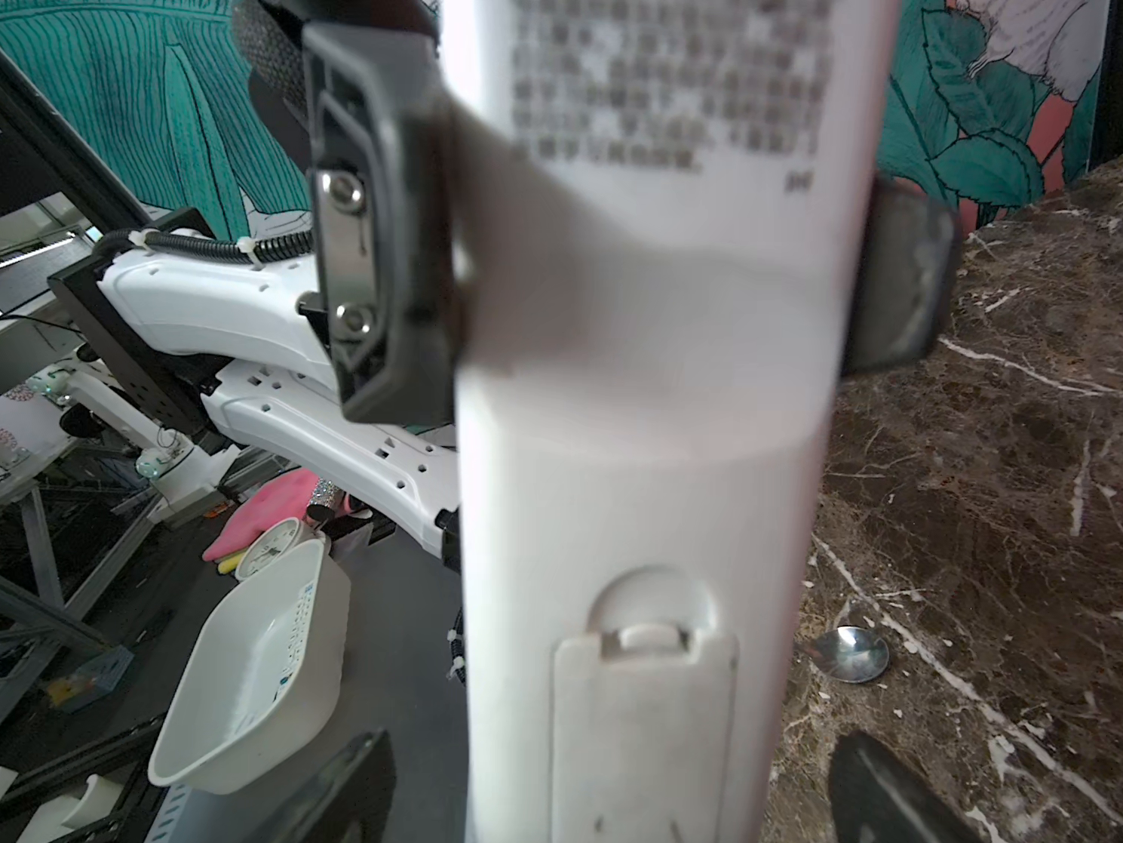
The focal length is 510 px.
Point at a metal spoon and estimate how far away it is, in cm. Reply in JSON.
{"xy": [846, 652], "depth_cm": 32.2}
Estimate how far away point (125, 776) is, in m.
0.564
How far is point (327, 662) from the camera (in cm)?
51.0
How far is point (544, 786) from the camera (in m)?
0.069
